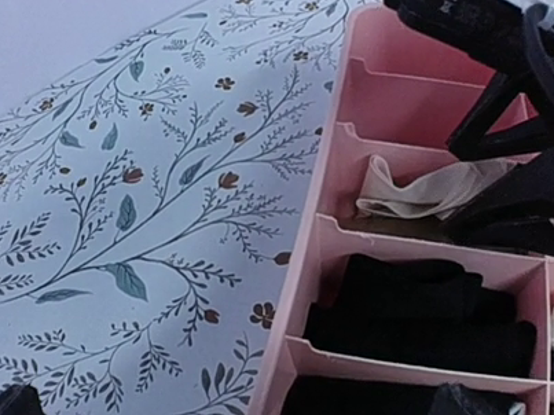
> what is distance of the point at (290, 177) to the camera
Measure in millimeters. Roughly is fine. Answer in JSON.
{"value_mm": 326}
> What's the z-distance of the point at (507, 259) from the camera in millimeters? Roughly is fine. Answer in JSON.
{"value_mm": 205}
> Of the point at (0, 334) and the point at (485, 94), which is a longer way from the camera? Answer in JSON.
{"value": "point at (0, 334)"}
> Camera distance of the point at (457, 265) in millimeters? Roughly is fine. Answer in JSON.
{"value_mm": 212}
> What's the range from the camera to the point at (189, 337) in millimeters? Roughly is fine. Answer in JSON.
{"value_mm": 263}
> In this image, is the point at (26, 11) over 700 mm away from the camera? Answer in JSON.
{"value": false}
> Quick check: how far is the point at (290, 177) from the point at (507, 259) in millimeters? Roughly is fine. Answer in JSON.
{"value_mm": 164}
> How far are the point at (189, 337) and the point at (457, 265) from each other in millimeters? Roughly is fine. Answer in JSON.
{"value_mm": 153}
